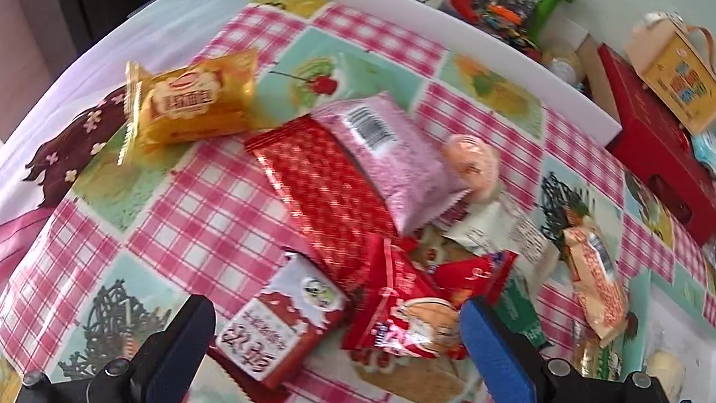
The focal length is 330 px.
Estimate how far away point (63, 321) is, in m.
0.151
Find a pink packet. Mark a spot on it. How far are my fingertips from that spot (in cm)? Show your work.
Where the fingertips would meet: at (334, 295), depth ≈ 13.1 cm
Pink packet: at (397, 157), depth ≈ 20.0 cm
Ahead = object depth − fingertip depth = 20.0 − 13.1 = 6.9 cm
Right of the fingertips ≈ 3.9 cm
Down from the fingertips ≈ -6.6 cm
Distance = √(ahead² + right² + down²) = √(6.9² + 3.9² + (-6.6)²) = 10.3 cm
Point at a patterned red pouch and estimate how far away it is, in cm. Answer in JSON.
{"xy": [332, 204], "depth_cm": 20.5}
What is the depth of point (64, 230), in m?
0.178
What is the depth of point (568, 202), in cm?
24.8
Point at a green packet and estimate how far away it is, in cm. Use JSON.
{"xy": [515, 309], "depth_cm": 17.4}
